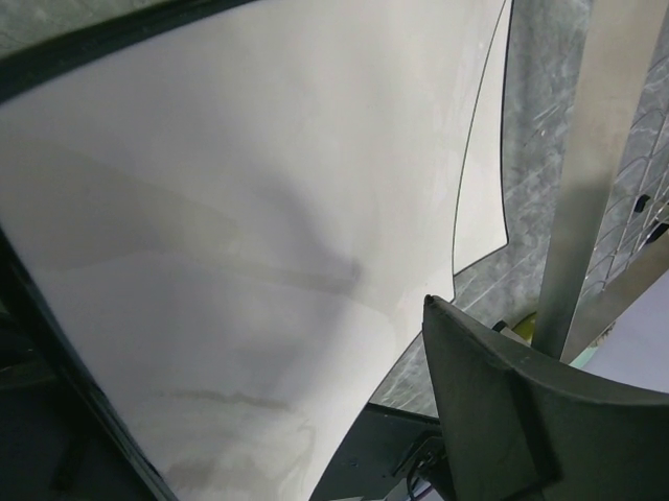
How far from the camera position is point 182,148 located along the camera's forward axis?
0.122 meters

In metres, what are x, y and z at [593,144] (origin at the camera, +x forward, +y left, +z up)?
(0.216, -0.139, 0.058)

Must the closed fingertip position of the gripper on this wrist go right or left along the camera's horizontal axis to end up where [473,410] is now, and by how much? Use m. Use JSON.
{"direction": "right", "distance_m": 0.039}

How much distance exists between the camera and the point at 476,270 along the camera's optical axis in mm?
354

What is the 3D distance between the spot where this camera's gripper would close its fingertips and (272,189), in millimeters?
44

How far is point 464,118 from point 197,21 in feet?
0.453

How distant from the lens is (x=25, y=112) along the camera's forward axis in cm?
9.7

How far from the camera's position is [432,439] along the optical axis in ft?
1.655

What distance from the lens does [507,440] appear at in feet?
0.254

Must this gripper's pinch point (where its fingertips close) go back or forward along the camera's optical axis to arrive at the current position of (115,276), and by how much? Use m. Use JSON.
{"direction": "back", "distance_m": 0.027}

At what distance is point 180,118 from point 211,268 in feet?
0.172

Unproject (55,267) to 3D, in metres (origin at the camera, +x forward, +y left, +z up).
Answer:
(0.111, 0.076, -0.004)

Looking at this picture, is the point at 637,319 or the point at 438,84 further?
the point at 637,319

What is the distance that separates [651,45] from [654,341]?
0.739 meters

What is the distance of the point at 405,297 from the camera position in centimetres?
25.7

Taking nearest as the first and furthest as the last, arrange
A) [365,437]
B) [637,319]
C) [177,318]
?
1. [177,318]
2. [365,437]
3. [637,319]

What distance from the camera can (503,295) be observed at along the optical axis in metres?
0.416

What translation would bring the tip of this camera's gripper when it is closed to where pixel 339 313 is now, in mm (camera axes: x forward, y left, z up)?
(64, -9, -14)

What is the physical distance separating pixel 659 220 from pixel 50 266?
0.608 m

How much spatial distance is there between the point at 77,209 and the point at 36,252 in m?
0.015

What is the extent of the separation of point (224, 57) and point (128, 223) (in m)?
0.056

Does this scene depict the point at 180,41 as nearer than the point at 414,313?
Yes

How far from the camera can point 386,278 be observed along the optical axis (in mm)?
230

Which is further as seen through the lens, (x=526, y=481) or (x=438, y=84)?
(x=438, y=84)

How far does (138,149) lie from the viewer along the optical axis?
0.114 m

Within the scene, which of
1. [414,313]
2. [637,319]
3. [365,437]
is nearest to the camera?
[414,313]

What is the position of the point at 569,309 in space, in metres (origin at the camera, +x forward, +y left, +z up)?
(0.305, -0.178, -0.042)
